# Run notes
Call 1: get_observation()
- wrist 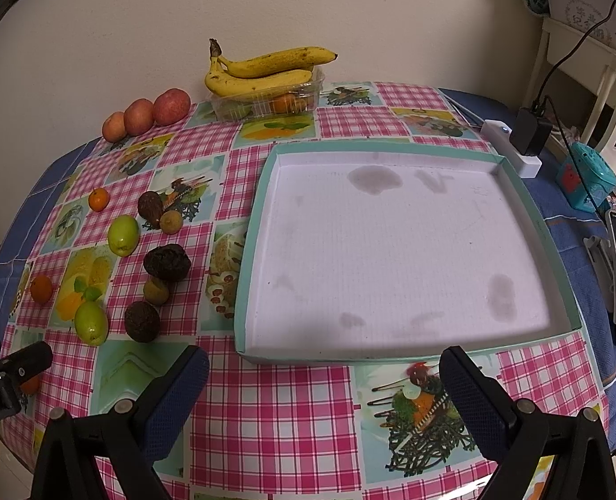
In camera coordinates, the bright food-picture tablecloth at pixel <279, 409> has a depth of 17 cm.
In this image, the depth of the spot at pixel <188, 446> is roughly 15 cm.
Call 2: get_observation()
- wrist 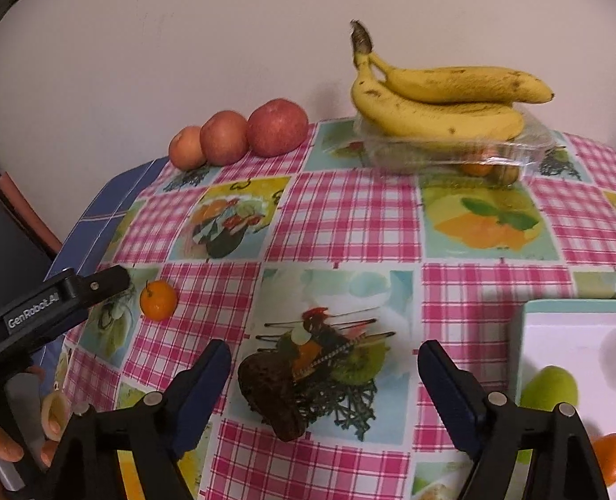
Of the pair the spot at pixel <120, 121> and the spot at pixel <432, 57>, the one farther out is the spot at pixel <120, 121>.
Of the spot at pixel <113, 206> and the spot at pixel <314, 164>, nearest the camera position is the spot at pixel <314, 164>.
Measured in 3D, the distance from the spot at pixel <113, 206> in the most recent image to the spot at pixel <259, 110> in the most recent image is 35 cm.
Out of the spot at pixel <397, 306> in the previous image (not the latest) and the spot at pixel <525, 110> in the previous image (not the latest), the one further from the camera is the spot at pixel <525, 110> in the previous image (not the latest).
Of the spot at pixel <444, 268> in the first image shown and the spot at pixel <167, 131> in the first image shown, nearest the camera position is the spot at pixel <444, 268> in the first image shown.
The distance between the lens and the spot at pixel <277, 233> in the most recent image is 23 cm.
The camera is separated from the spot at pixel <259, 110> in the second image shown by 30 cm.
